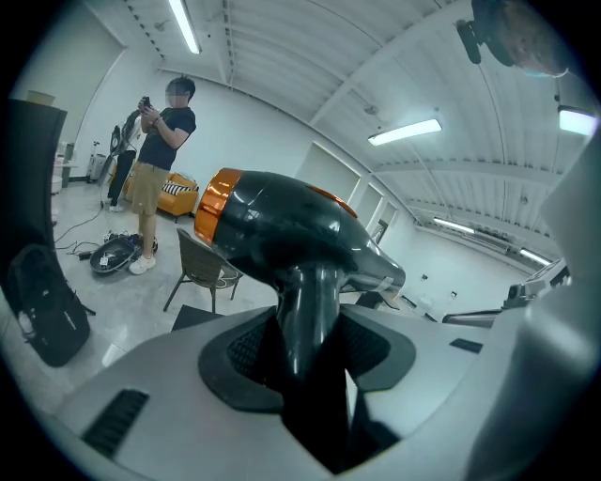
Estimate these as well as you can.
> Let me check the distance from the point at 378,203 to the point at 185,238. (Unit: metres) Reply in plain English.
About 4.29 m.
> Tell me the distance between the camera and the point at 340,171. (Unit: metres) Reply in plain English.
Approximately 3.08 m.
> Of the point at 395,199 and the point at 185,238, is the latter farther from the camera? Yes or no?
No.
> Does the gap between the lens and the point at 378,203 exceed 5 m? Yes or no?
No.
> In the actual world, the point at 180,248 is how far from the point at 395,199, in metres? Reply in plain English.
4.87 m or so.
